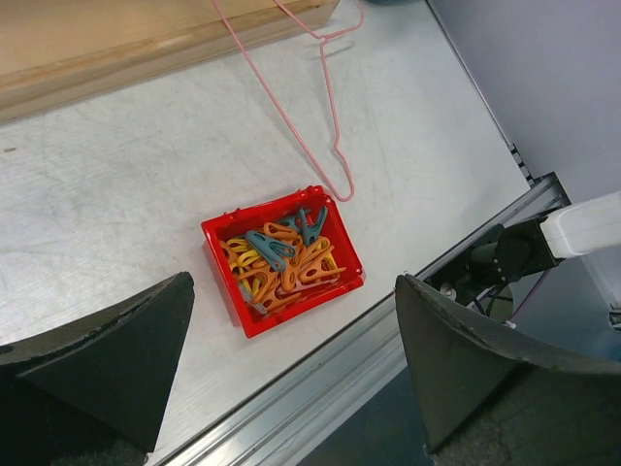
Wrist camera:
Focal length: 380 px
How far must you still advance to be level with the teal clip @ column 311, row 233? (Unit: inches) ~8.3 in
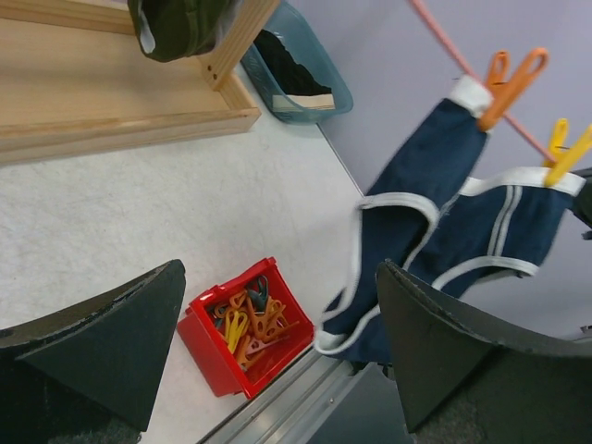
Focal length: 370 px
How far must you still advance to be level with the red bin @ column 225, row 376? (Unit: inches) ~1.7 in
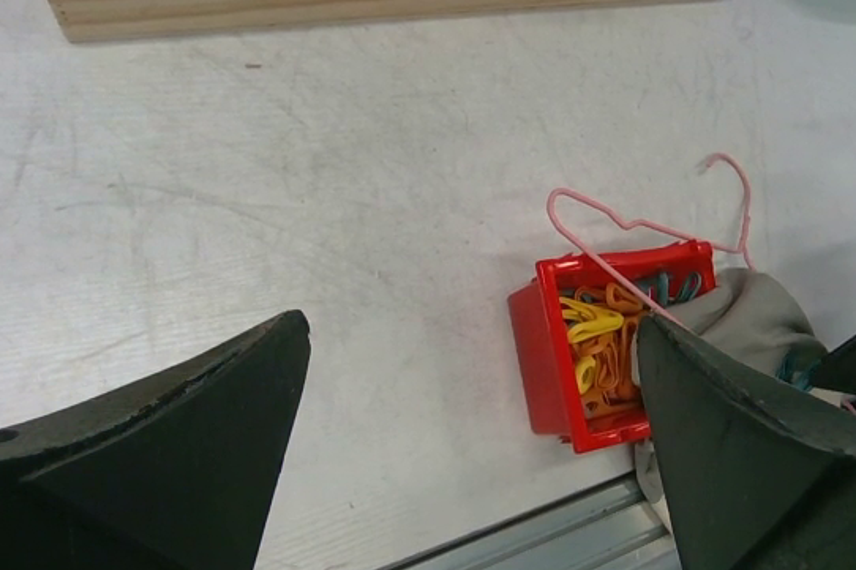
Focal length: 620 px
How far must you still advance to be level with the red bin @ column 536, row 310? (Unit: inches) ~6.0 in
